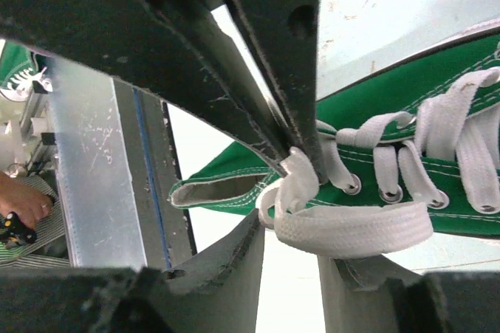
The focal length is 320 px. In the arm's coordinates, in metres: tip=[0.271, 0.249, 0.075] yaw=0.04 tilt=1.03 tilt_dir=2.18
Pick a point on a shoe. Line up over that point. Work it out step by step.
Shoe: at (460, 140)
Where the gripper would land: (363, 198)
Gap right in the picture ~ 0.067 m
Gap up in the picture ~ 0.032 m
Picture right, in the arm's axes = (cos(yaw), sin(yaw)) = (cos(0.04), sin(0.04)) = (0.999, 0.040)
Picture up, in the arm's axes = (-sin(yaw), cos(yaw)) = (-0.040, 0.999)
Move = gap right * picture right + gap up * picture up = 0.067 * (0.999, 0.040) + 0.032 * (-0.040, 0.999) = (0.066, 0.035) m
Goal = tip + move = (0.271, 0.249) + (0.066, 0.035) = (0.337, 0.284) m
Distance to move = sqrt(0.066**2 + 0.035**2) = 0.075 m
Lined up before the move (within 0.02 m)? 0.075 >= 0.02, so no
